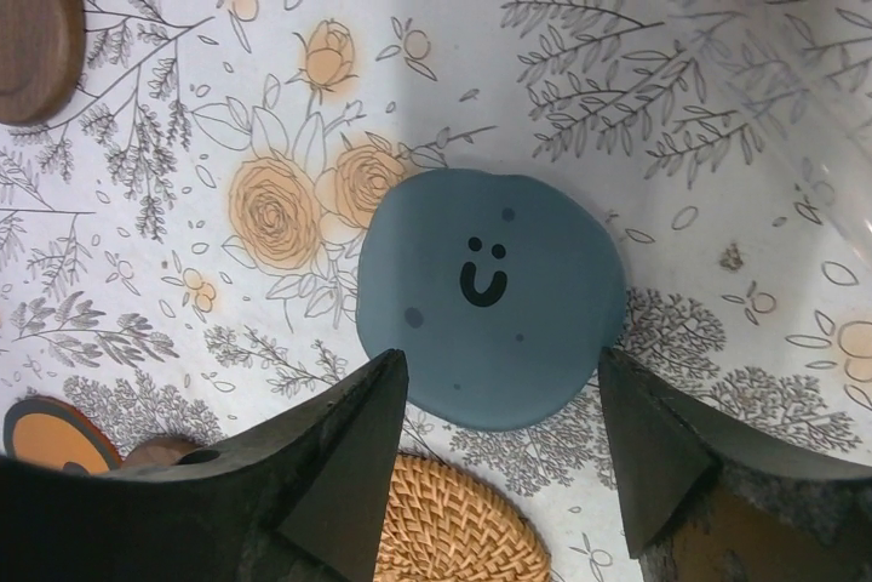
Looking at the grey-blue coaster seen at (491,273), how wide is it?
3.2 inches

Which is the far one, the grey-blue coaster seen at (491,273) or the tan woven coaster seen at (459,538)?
the tan woven coaster

